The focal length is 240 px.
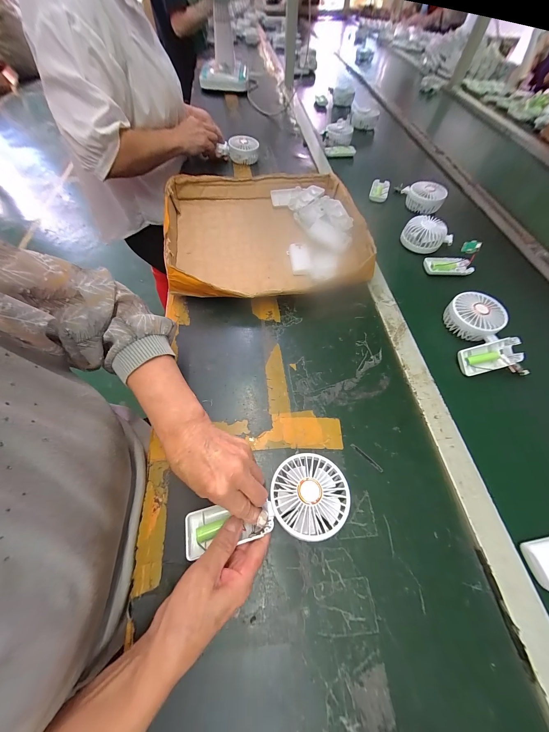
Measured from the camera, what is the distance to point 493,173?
1029 mm

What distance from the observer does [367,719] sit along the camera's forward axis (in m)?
0.23

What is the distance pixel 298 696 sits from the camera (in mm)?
231

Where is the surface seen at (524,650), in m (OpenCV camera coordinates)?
(0.254, 0.290, 0.247)

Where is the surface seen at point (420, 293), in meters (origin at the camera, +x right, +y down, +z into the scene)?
(0.378, -0.186, 0.625)

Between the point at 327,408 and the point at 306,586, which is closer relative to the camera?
the point at 306,586

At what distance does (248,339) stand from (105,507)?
291 mm

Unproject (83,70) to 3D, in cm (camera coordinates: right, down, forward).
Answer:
(-34.2, -52.9, 43.3)

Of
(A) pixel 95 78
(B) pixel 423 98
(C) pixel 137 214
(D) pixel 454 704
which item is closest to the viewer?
(D) pixel 454 704

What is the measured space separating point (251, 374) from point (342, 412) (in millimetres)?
153

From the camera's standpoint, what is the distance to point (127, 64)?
0.51 meters

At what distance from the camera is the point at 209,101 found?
939 millimetres

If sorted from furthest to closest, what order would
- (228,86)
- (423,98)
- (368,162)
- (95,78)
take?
(423,98) → (228,86) → (368,162) → (95,78)

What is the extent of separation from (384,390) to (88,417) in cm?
38.9

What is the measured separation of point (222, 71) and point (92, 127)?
76.1cm

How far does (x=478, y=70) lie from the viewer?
1.12 m

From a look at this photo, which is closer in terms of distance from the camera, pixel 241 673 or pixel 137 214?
pixel 241 673

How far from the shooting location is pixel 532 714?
22.9 centimetres

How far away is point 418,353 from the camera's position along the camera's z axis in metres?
0.42

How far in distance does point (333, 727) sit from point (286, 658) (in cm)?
6.1

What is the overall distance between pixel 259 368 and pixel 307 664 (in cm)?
33.7

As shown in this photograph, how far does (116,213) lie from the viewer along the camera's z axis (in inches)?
27.80
